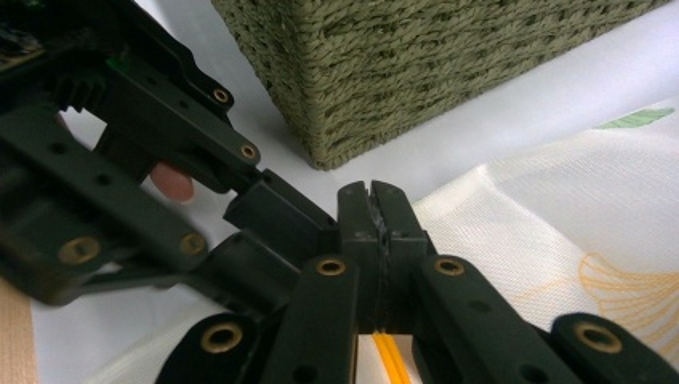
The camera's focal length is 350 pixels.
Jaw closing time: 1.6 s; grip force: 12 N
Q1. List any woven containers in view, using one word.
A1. Basket

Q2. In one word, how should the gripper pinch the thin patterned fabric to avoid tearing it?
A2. Gently

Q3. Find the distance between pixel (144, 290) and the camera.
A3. 14.4 cm

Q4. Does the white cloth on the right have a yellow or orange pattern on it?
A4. Yes, there is a yellow-orange pattern on the white cloth.

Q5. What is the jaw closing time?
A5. The jaw closing time is 1.6 s.

